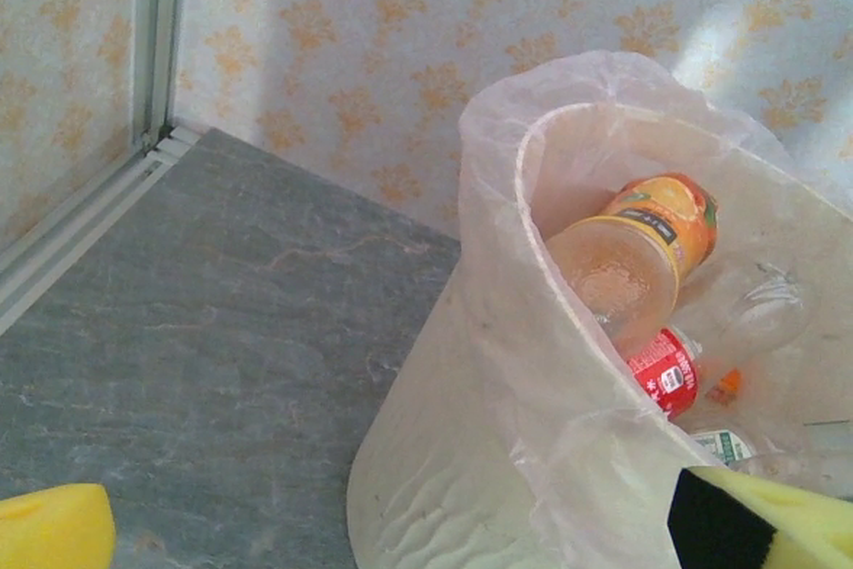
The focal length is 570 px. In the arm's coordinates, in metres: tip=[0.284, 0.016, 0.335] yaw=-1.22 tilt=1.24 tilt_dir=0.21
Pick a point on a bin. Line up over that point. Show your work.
Bin: at (476, 518)
Going straight down, the gripper lands: below the picture
Offset right in the picture ≈ 0.102 m
Offset up in the picture ≈ 0.065 m
Picture right, in the arm's axes = (cos(yaw), sin(yaw)) = (cos(-1.22), sin(-1.22)) = (0.344, -0.939)
Picture up, in the arm's axes = (-sin(yaw), cos(yaw)) = (0.939, 0.344)
Move = offset right * picture right + offset up * picture up = 0.102 * (0.344, -0.939) + 0.065 * (0.939, 0.344) = (0.096, -0.073) m
Target = tip + move = (0.284, 0.016) + (0.096, -0.073) = (0.380, -0.057) m
Distance to move = sqrt(0.096^2 + (-0.073)^2) = 0.121 m
Lined up to begin with (within 0.02 m)? 0.121 >= 0.02, so no
